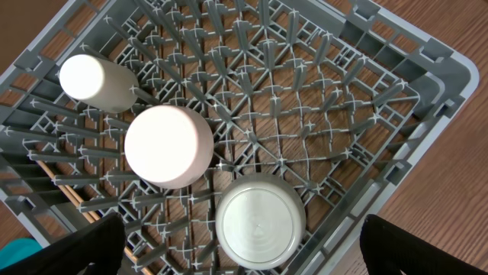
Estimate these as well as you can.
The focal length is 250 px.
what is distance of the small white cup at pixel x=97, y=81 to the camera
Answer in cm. 30.6 cm
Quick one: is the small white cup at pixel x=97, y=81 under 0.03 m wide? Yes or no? no
